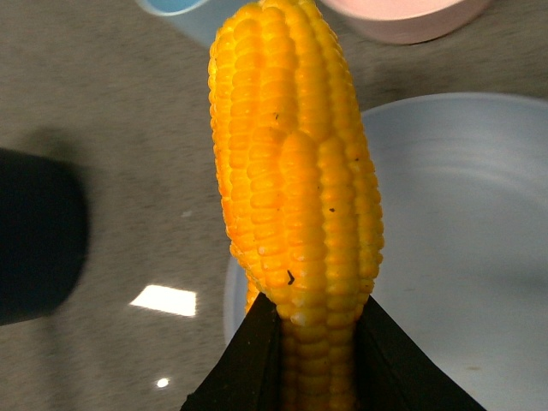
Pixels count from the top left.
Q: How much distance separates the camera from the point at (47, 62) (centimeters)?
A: 35.2 centimeters.
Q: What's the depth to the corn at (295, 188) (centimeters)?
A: 7.8 centimeters.
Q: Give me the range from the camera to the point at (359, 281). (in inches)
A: 3.1 inches.
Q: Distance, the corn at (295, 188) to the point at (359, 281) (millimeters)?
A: 26 millimeters.
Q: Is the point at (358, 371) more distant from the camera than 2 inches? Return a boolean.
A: True
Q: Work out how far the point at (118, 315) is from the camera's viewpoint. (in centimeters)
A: 27.8 centimeters.
